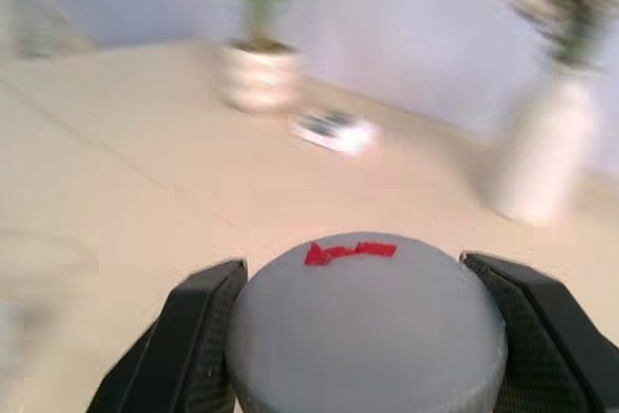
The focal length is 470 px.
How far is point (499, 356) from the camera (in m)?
0.07
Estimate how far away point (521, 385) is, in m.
0.07
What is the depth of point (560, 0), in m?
0.33
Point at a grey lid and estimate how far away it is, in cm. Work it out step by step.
Pixel: (368, 346)
Edges: (230, 331), (503, 375)
Span in pixels = sqrt((503 - 230)**2 + (375 - 331)**2) = 277 px
Real span ~ 4.5 cm
Distance from the camera = focal length * real span / span in pixels = 470 * 4.5 / 277 = 7.6 cm
